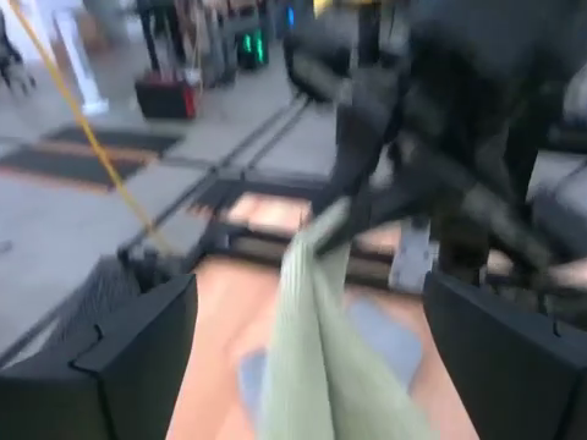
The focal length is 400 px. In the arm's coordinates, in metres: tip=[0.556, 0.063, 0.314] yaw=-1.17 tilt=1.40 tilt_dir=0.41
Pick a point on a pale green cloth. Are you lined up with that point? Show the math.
Pale green cloth: pixel (335, 395)
Going straight down, the gripper lands at: (318, 421)
Error right in the image: about 0.008 m
Error up in the image: about 0.015 m
Image right, in the arm's axes = (cos(yaw), sin(yaw)) = (cos(-1.17), sin(-1.17)) = (0.390, -0.921)
Image up, in the arm's axes = (-sin(yaw), cos(yaw)) = (0.921, 0.390)
Move = error right * image right + error up * image up = 0.008 * (0.390, -0.921) + 0.015 * (0.921, 0.390) = (0.017, -0.002) m
Target = tip + move = (0.556, 0.063) + (0.017, -0.002) = (0.573, 0.061) m
Distance to move = sqrt(0.017^2 + (-0.002)^2) = 0.017 m
Lined up (within 0.02 m)? 0.017 < 0.02, so yes
